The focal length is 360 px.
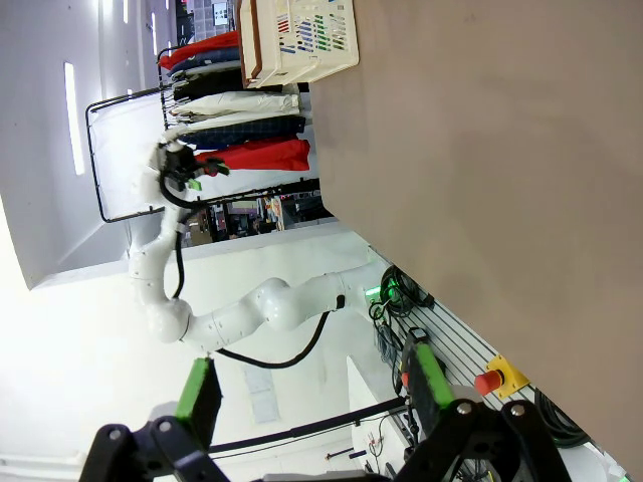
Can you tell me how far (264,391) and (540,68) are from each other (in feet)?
8.499

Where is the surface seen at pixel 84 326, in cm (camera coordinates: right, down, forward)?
(-149.4, 49.6, 190.5)

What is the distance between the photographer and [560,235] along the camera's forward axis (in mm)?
301

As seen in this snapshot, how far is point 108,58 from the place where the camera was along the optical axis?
3530 mm

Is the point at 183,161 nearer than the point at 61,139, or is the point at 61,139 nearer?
the point at 183,161

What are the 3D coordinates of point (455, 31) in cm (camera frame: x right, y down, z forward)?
(16.7, -27.0, 37.1)

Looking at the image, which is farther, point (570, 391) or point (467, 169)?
point (467, 169)

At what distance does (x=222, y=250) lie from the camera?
2136 millimetres

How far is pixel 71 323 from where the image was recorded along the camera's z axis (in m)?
1.877

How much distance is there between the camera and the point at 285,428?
2.600 metres

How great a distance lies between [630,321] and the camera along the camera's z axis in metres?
0.225

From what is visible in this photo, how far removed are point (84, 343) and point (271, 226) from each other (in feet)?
7.438

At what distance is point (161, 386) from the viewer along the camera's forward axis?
6.998 ft

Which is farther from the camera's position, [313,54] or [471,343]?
[471,343]

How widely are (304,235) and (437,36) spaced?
6.161 feet

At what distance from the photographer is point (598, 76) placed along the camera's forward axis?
8.32 inches

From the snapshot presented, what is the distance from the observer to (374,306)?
105.0 centimetres

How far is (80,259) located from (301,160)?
7.222 ft

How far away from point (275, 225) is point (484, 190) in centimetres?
331.1

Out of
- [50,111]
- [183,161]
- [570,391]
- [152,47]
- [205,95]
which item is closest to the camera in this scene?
[570,391]

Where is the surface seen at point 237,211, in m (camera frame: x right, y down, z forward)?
(-1.155, -0.509, 4.870)

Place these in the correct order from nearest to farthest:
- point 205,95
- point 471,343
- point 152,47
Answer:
point 471,343
point 205,95
point 152,47

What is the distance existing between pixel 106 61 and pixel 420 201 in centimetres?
466.7
